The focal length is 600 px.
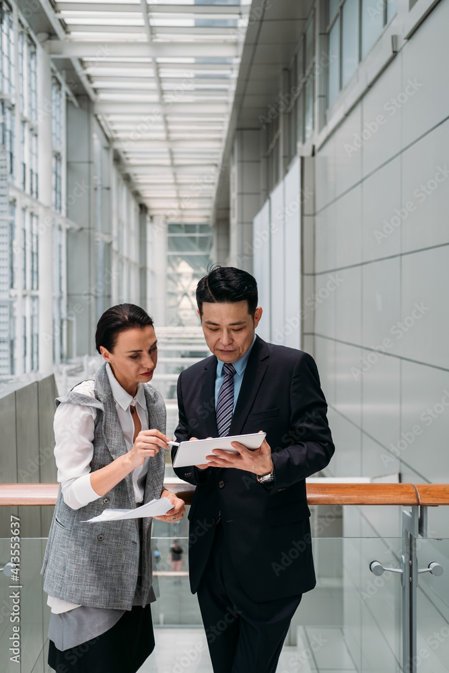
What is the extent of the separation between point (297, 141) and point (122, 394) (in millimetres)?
10699

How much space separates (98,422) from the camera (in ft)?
7.03

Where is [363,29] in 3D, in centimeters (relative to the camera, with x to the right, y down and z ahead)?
(159, -351, 686)

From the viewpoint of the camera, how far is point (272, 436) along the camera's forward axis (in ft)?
7.15

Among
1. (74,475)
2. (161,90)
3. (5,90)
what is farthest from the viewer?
(161,90)

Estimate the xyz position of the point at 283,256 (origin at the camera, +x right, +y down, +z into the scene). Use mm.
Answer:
(1110, -1524, 11383)

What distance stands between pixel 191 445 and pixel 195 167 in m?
22.7

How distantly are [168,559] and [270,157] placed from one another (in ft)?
48.0

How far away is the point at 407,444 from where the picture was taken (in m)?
5.29

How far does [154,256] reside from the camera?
123 ft

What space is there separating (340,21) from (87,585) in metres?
8.21

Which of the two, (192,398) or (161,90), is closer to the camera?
(192,398)

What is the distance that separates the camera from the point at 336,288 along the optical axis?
8320 mm

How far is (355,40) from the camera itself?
7273 millimetres

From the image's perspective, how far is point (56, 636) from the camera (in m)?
2.17

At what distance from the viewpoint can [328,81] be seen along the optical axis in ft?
29.1

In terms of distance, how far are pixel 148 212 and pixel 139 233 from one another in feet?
8.19

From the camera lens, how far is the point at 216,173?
2389 centimetres

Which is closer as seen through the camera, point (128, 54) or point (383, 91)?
point (383, 91)

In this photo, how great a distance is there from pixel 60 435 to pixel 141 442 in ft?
1.04

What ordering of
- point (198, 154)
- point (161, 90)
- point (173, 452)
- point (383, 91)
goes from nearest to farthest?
point (173, 452)
point (383, 91)
point (161, 90)
point (198, 154)

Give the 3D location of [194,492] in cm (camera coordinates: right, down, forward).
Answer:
(-12, 64, 246)

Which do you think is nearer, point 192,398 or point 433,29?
point 192,398
